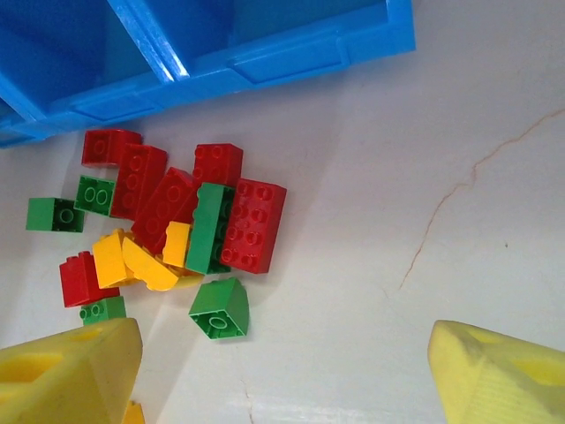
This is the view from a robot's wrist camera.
would the green brick at [221, 307] be more than 0.02 m across

Yes.

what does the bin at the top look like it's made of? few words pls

Smooth blue plastic

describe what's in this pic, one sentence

A wrist-camera view of red, green and yellow toy building bricks scattered on a pale cracked surface, with part of a blue divided bin at the top and two yellow gripper fingers at the lower edges.

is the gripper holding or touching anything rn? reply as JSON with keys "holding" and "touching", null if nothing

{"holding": null, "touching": null}

